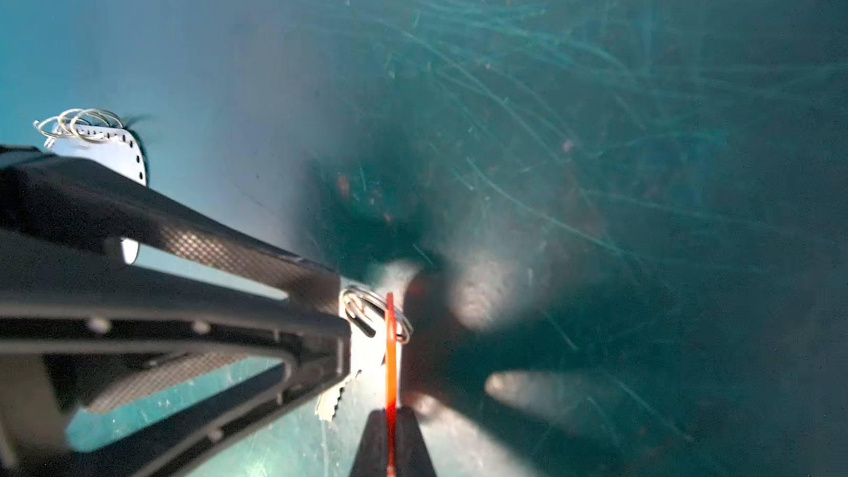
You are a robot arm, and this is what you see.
### Nudging the grey holed plate at (x=126, y=162) so it sits further from the image's vertical centre line means moving it which way, right or left?
left

### Gust hitting the grey holed plate at (x=126, y=162) on its centre-facing side: would it move right or left in the photo?
left

